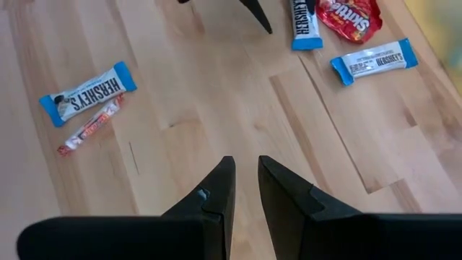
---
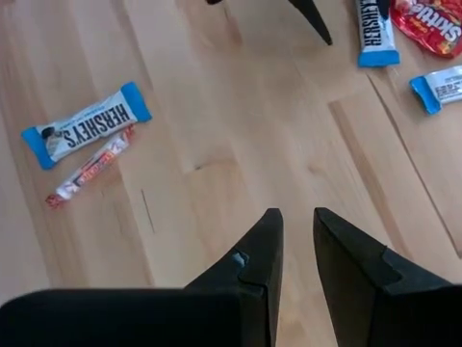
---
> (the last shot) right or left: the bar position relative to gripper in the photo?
left
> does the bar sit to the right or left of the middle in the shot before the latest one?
left
